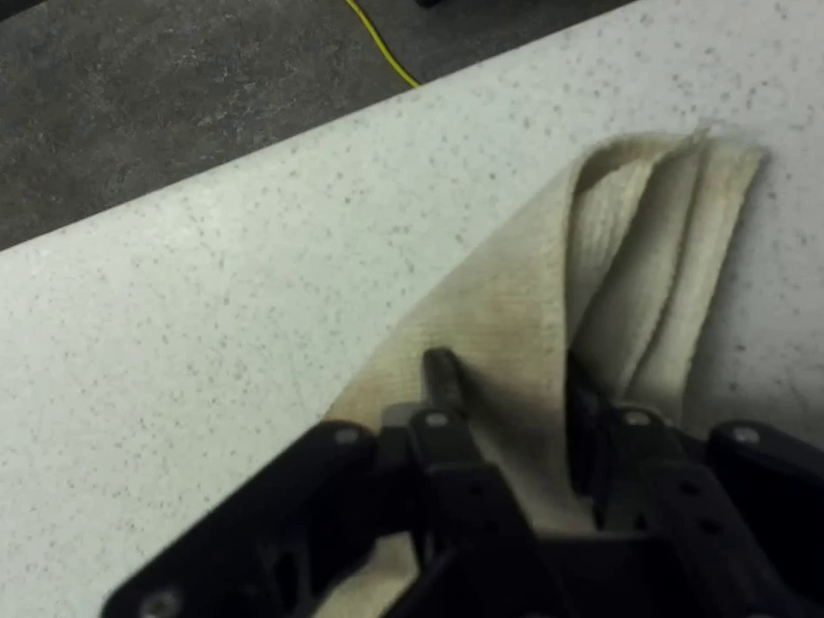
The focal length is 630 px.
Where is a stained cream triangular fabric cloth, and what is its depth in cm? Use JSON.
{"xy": [590, 277], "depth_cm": 15.3}
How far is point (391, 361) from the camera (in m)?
0.17
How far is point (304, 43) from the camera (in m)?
1.17
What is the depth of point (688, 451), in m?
0.12
